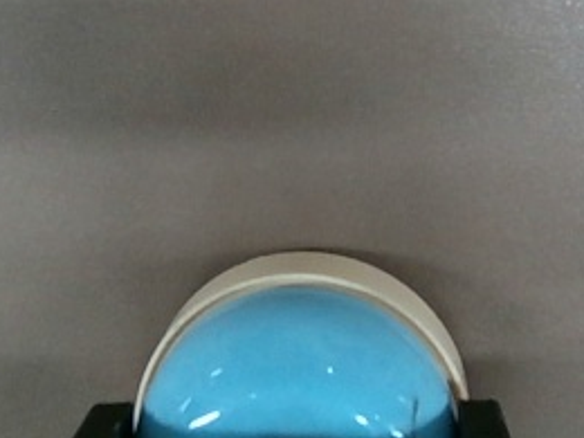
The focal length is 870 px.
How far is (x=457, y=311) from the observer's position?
0.570 feet

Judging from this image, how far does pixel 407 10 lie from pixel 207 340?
7.0cm

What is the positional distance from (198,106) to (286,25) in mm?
23

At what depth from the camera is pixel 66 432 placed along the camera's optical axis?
0.188m

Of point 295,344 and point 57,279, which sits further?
point 57,279

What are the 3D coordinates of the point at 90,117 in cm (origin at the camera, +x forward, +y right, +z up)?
(17.2, -3.9, 2.0)

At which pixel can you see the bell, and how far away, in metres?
(295, 421), 0.142 metres

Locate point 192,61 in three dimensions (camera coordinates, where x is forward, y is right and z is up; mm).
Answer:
(168, -19, 31)

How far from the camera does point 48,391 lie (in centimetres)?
18.6

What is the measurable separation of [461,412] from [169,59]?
0.084 m

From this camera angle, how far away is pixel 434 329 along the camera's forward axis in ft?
0.537

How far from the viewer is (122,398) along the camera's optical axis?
185 mm

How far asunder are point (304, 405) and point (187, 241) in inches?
1.89

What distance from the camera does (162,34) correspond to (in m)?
0.167

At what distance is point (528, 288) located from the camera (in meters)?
0.171

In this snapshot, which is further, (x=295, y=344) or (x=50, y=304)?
(x=50, y=304)

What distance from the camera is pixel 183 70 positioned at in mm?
168
